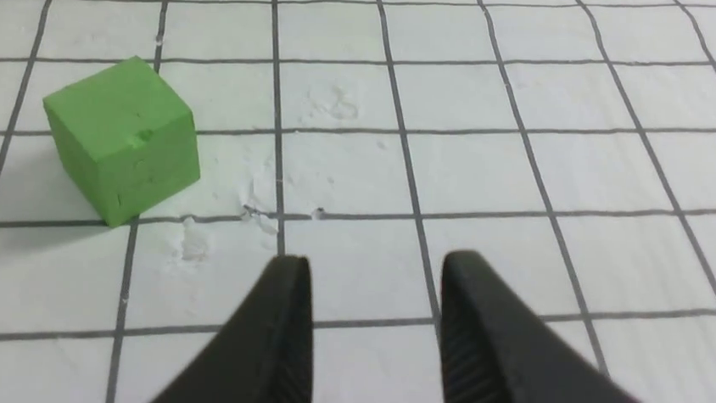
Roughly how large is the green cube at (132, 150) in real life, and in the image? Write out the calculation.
Actual size ≈ 4.7 cm
Edge pixels: (96, 73), (158, 203)
Size in the image = √((158 - 96)² + (203 - 73)²) = 144 px
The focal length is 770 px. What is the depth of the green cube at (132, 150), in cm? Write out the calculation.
Distance = focal length · actual size / size in the image = 770 · 4.7 / 144 = 25.1 cm
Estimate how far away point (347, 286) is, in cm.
24.2
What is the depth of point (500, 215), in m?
0.267
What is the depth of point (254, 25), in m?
0.330
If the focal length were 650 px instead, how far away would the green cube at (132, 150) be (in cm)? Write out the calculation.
Distance = focal length · actual size / size in the image = 650 · 4.7 / 144 = 21.2 cm
